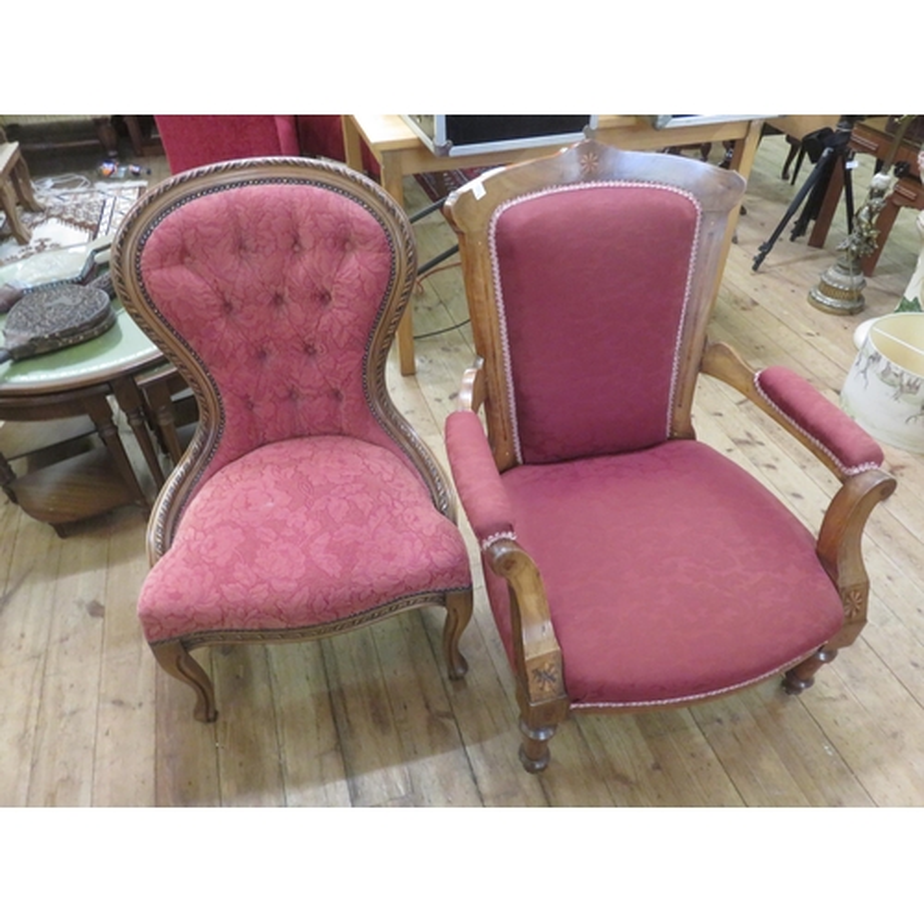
will need to grip the chair seat cushion at pixel (668, 573), how wide is it
Round it. -> approximately 0.5 metres
Compute the depth of the chair seat cushion at pixel (668, 573) in camera coordinates. Round it. -> approximately 1.3 metres
